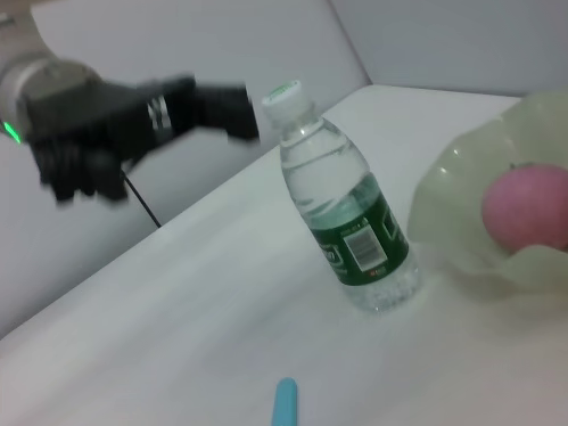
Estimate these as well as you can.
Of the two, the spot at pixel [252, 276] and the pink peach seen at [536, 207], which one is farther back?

The spot at pixel [252, 276]

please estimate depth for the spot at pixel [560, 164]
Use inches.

21.1in

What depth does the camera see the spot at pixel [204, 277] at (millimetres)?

702mm

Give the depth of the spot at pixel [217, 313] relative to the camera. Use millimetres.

627mm

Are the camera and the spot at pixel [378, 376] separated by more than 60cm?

No

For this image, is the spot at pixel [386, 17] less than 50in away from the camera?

Yes

